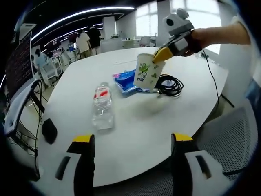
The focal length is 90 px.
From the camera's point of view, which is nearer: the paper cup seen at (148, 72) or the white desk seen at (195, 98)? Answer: The paper cup.
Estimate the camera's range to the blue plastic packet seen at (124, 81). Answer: Roughly 11.9 inches.
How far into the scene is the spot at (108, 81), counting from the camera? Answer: Roughly 15.1 inches.
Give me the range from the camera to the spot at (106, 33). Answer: Roughly 171.3 inches.
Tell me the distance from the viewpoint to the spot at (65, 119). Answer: Roughly 8.6 inches.
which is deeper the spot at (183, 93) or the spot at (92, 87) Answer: The spot at (92, 87).
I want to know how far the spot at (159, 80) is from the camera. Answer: Roughly 13.0 inches.
